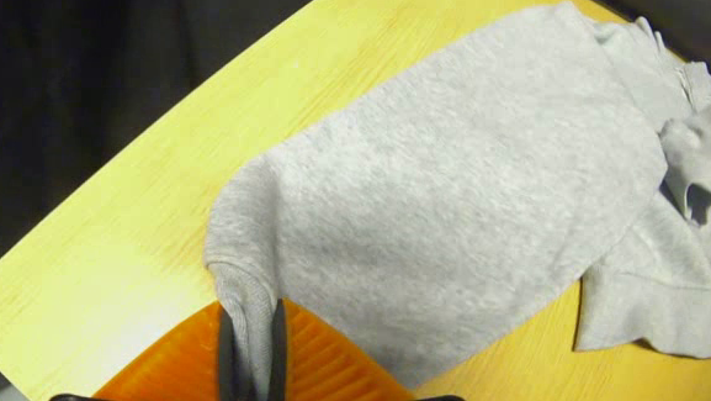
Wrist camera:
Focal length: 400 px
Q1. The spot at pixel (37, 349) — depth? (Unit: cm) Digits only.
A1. 12.0

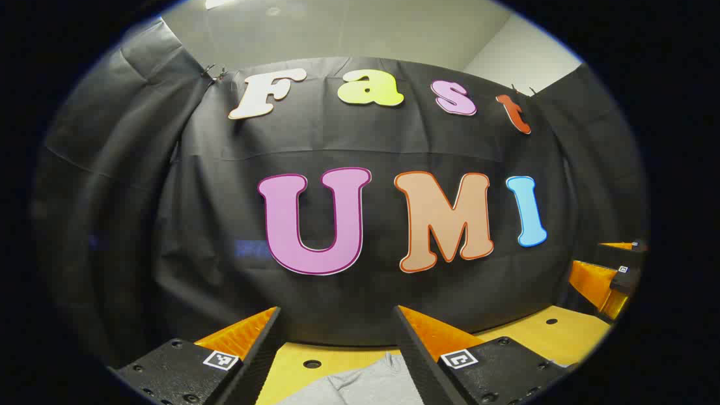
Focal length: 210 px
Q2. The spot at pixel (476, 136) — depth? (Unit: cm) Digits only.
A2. 66.3

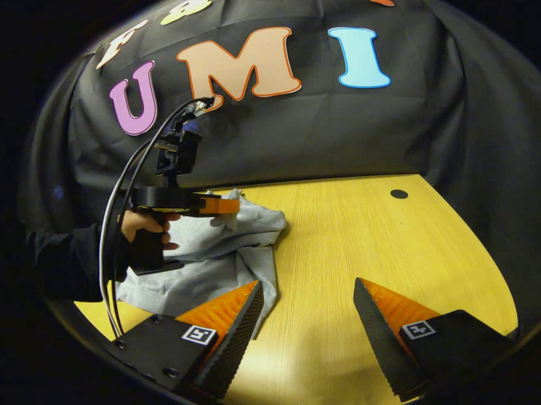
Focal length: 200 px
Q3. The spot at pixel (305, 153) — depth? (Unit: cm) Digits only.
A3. 59.4

